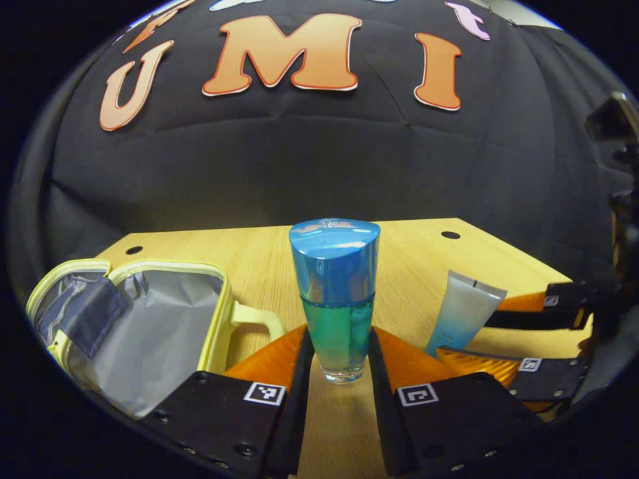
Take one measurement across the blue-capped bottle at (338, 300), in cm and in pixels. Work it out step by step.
Actual span ≈ 3.3 cm
Opposite edges: (301, 298), (373, 303)
Span in the image = √((373 - 301)² + (303 - 298)²) = 72 px
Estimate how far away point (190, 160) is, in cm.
46.2
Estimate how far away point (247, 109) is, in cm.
43.2
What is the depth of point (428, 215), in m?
0.696
